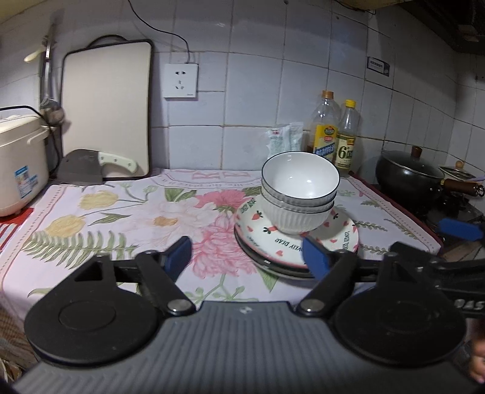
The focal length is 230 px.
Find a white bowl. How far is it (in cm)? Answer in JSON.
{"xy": [299, 178], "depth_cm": 36.3}
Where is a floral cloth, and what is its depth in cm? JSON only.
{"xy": [118, 219], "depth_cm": 38.2}
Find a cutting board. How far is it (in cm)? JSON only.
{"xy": [105, 93], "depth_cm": 45.9}
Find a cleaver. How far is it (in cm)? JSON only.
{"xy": [79, 167], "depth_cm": 47.8}
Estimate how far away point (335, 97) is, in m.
0.63
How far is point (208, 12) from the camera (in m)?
0.45
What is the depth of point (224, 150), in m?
0.63
